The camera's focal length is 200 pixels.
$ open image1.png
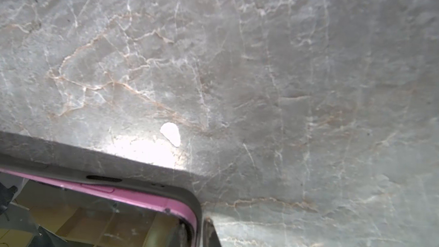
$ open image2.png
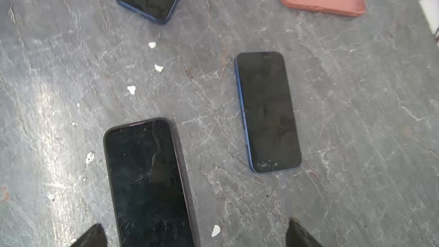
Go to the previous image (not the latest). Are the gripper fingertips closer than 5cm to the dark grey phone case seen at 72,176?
no

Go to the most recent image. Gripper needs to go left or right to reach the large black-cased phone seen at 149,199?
left

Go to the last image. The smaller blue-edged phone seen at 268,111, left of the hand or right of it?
right

